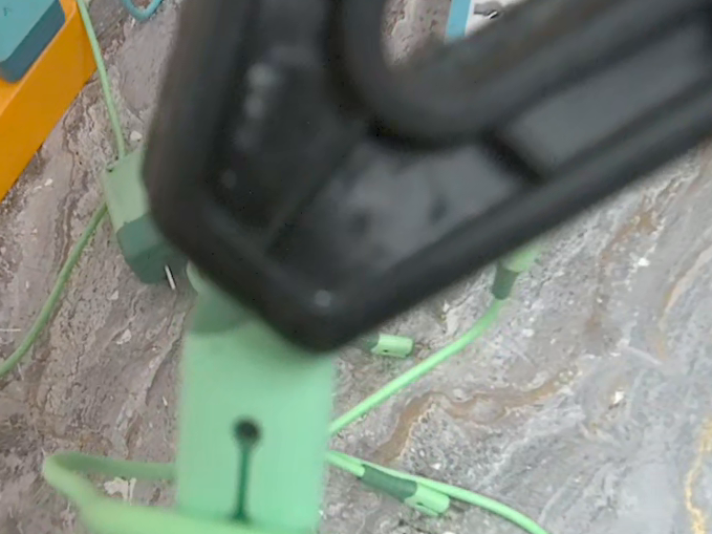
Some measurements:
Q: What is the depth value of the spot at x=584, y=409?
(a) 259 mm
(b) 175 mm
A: (a) 259 mm
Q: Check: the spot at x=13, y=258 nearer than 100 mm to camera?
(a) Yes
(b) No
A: (b) No
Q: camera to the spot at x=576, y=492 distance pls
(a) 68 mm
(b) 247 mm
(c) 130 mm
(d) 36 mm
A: (b) 247 mm
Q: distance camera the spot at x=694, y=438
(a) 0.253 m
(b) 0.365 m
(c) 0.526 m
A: (a) 0.253 m
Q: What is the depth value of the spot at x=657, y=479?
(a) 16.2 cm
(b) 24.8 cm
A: (b) 24.8 cm
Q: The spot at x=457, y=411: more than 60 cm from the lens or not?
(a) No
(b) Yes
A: (a) No
